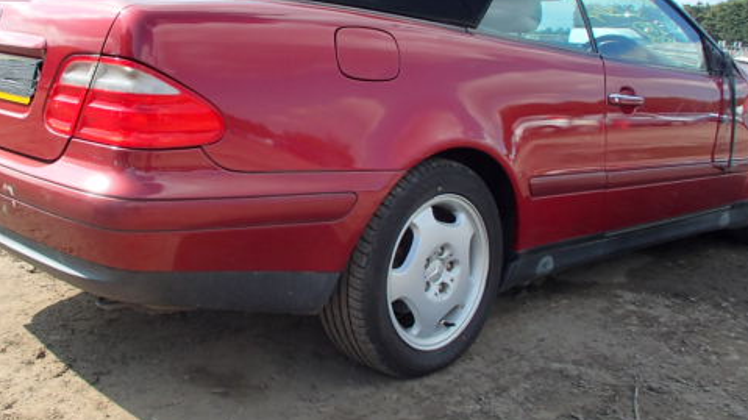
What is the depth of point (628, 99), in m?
2.733
